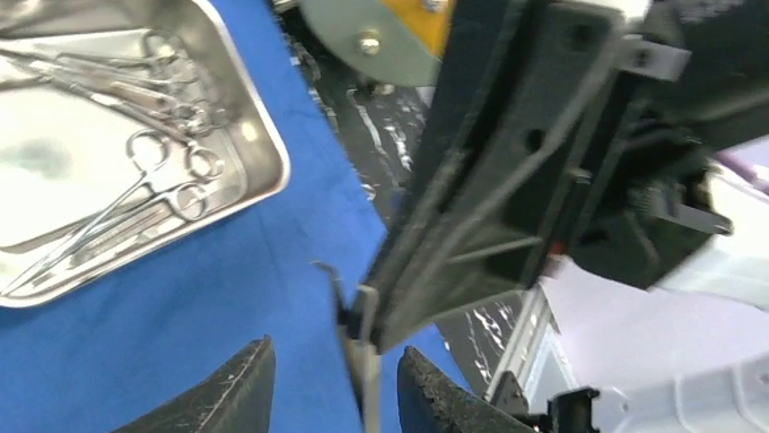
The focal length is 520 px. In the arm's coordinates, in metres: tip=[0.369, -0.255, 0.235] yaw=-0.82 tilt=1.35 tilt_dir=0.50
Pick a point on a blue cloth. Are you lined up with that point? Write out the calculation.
Blue cloth: at (34, 379)
Where the gripper would land if it went straight down: (56, 414)
Offset right in the image ≈ -0.014 m
Offset up in the image ≈ 0.017 m
Image right, in the arm's axes = (cos(yaw), sin(yaw)) = (cos(-0.82), sin(-0.82)) = (0.682, -0.731)
Image up, in the arm's axes = (-sin(yaw), cos(yaw)) = (0.731, 0.682)
Move = offset right × image right + offset up × image up = -0.014 × (0.682, -0.731) + 0.017 × (0.731, 0.682) = (0.003, 0.022) m
Target = tip + move = (0.369, -0.255) + (0.003, 0.022) = (0.372, -0.233) m
Distance to move = √(0.003² + 0.022²) = 0.022 m
Lined up (within 0.02 m)? 0.022 ≥ 0.02, so no
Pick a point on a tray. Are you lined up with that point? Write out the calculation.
Tray: at (28, 158)
Where the gripper would land if it went straight down: (56, 414)
Offset right in the image ≈ -0.043 m
Offset up in the image ≈ 0.144 m
Image right, in the arm's axes = (cos(yaw), sin(yaw)) = (cos(-0.82), sin(-0.82)) = (0.682, -0.731)
Image up, in the arm's axes = (-sin(yaw), cos(yaw)) = (0.731, 0.682)
Move = offset right × image right + offset up × image up = -0.043 × (0.682, -0.731) + 0.144 × (0.731, 0.682) = (0.076, 0.130) m
Target = tip + move = (0.369, -0.255) + (0.076, 0.130) = (0.445, -0.125) m
Distance to move = √(0.076² + 0.130²) = 0.151 m
Lined up (within 0.02 m)? 0.151 ≥ 0.02, so no
